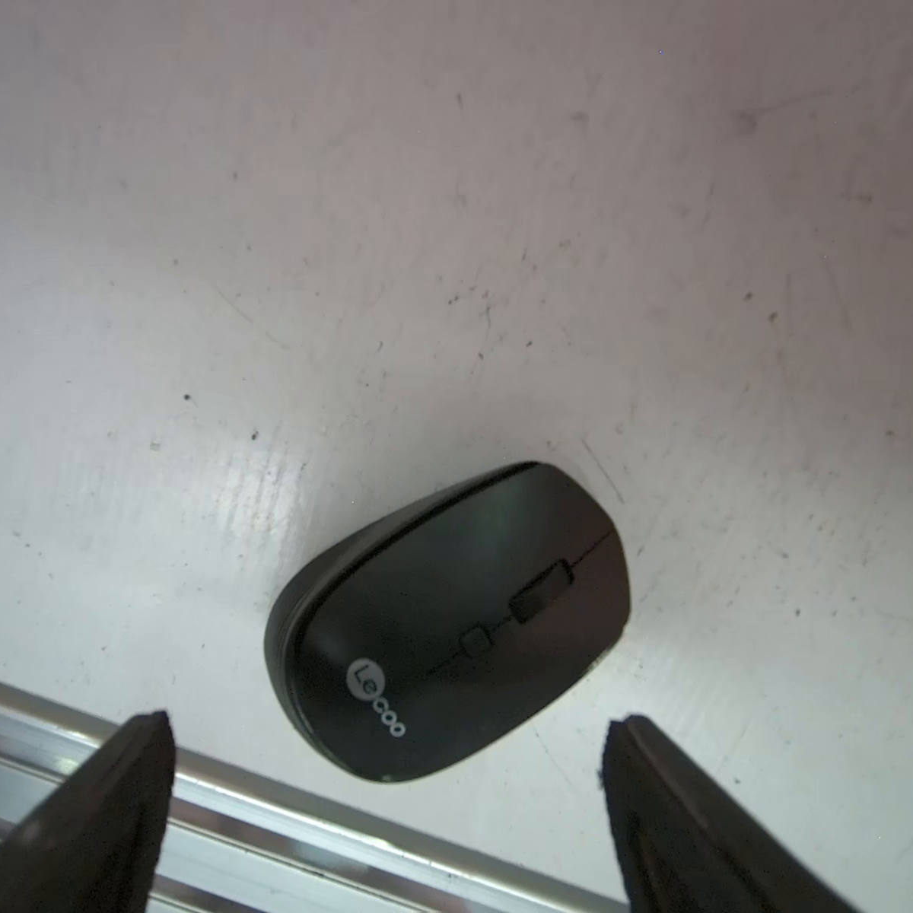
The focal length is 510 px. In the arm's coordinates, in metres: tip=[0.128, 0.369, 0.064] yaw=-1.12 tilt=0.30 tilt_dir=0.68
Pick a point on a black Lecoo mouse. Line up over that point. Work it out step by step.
Black Lecoo mouse: pixel (453, 626)
Where the gripper would land: (414, 646)
Offset right in the image ≈ 0.009 m
Offset up in the image ≈ 0.005 m
Image right, in the arm's axes = (cos(yaw), sin(yaw)) = (cos(-1.12), sin(-1.12)) = (0.436, -0.900)
Image up, in the arm's axes = (-sin(yaw), cos(yaw)) = (0.900, 0.436)
Move = offset right * image right + offset up * image up = 0.009 * (0.436, -0.900) + 0.005 * (0.900, 0.436) = (0.008, -0.006) m
New position = tip + move = (0.128, 0.369) + (0.008, -0.006) = (0.136, 0.363) m
Length of the move = sqrt(0.008^2 + (-0.006)^2) = 0.010 m
Lined up before the move (within 0.02 m)? 0.010 < 0.02, so yes
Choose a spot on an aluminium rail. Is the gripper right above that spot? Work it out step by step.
Aluminium rail: pixel (246, 800)
Where the gripper would land: (414, 646)
Offset right in the image ≈ -0.054 m
Offset up in the image ≈ -0.064 m
Image right, in the arm's axes = (cos(yaw), sin(yaw)) = (cos(-1.12), sin(-1.12)) = (0.436, -0.900)
Image up, in the arm's axes = (-sin(yaw), cos(yaw)) = (0.900, 0.436)
Move = offset right * image right + offset up * image up = -0.054 * (0.436, -0.900) + (-0.064) * (0.900, 0.436) = (-0.081, 0.021) m
New position = tip + move = (0.128, 0.369) + (-0.081, 0.021) = (0.047, 0.390) m
Length of the move = sqrt((-0.081)^2 + 0.021^2) = 0.084 m
Lined up (within 0.02 m)? 0.084 >= 0.02, so no
